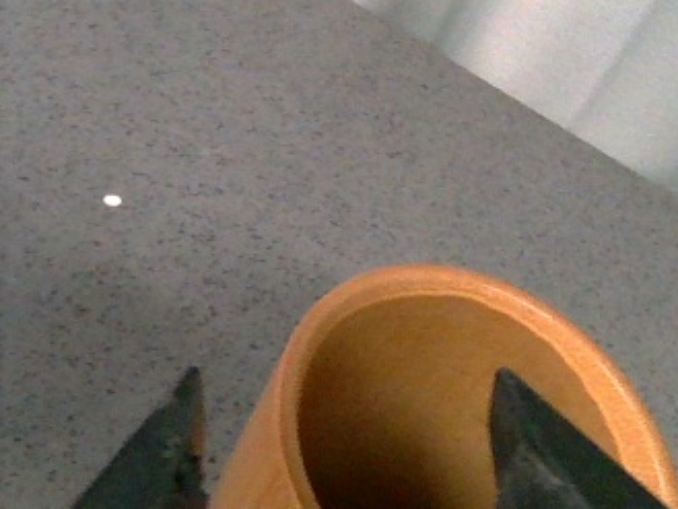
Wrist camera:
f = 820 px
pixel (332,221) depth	0.353 m
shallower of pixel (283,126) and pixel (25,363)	Pixel (25,363)
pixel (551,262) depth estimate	0.386 m
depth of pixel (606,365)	0.170 m
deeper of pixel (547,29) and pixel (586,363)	Pixel (547,29)
